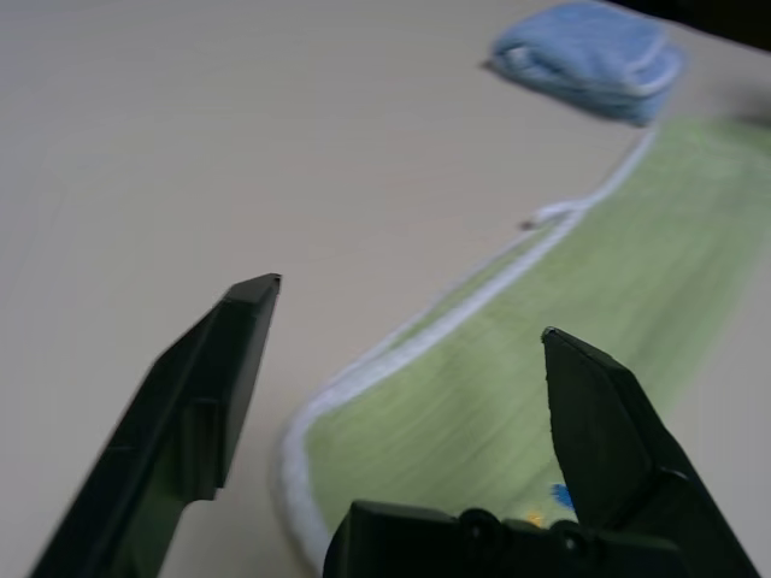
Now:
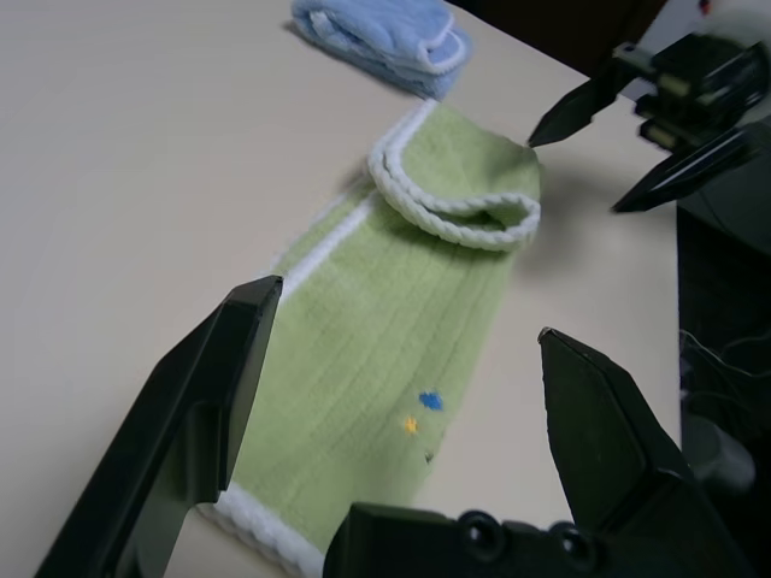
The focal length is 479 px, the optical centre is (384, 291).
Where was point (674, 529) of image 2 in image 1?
on the gripper
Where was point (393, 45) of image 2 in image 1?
[594, 71]
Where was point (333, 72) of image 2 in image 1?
[528, 105]
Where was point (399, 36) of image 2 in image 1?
[601, 62]
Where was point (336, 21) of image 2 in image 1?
[535, 54]
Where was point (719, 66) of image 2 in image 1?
out of view
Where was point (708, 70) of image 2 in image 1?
out of view
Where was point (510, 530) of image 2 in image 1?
on the gripper
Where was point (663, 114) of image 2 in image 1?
out of view
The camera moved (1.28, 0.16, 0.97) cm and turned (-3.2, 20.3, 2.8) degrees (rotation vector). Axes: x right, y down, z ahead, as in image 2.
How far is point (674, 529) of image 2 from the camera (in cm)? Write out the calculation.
Match in image 1: it moves with the camera, so can't triangulate
Depth ~ 7.7 cm
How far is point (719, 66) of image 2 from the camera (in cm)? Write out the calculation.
Match in image 1: out of view, so can't triangulate
Depth ~ 26.1 cm
